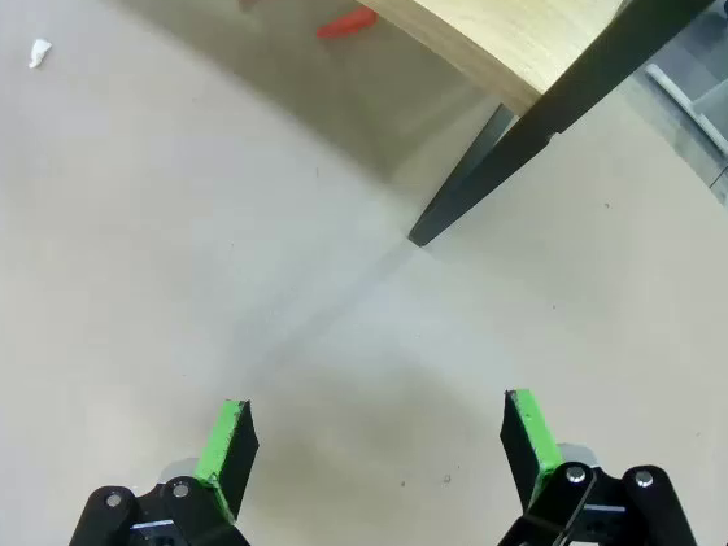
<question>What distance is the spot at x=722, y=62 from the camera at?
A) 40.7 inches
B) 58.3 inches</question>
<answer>B) 58.3 inches</answer>
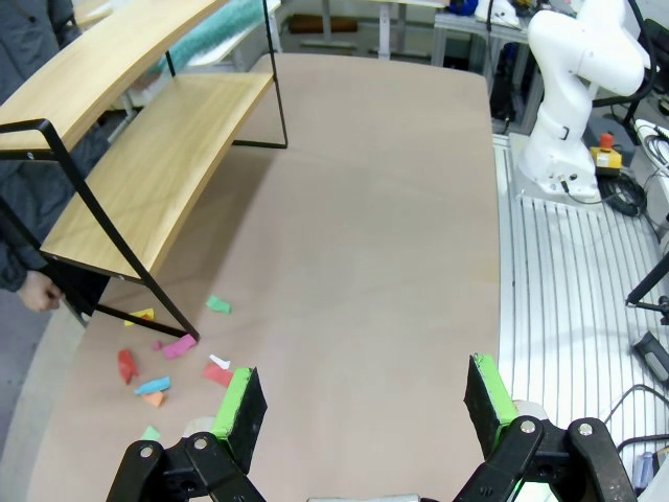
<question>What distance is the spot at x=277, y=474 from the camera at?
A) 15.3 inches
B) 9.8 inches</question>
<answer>A) 15.3 inches</answer>
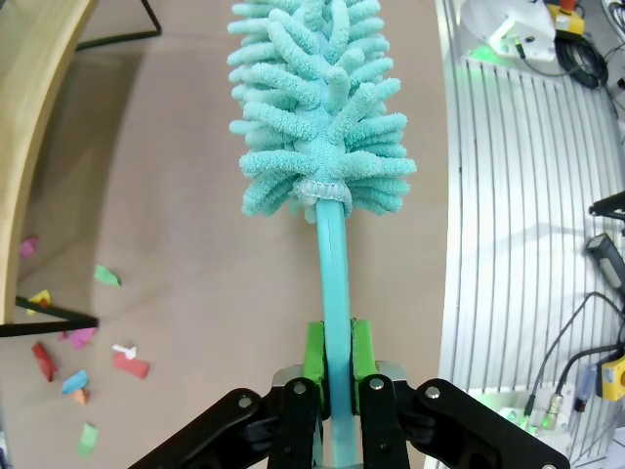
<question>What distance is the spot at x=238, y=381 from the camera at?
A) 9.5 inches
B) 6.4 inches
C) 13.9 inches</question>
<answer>C) 13.9 inches</answer>
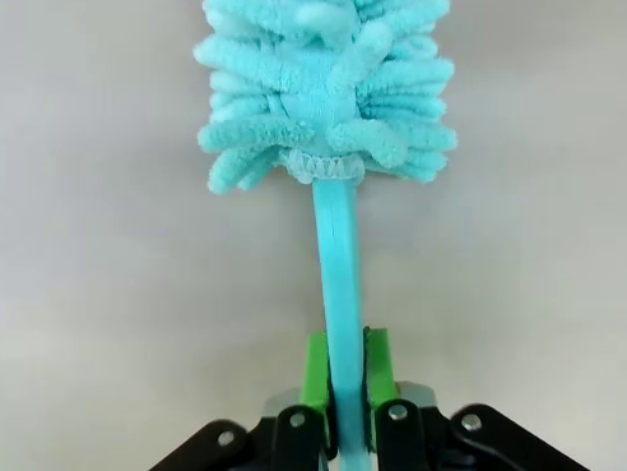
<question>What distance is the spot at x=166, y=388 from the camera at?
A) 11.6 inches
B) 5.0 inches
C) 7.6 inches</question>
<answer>C) 7.6 inches</answer>
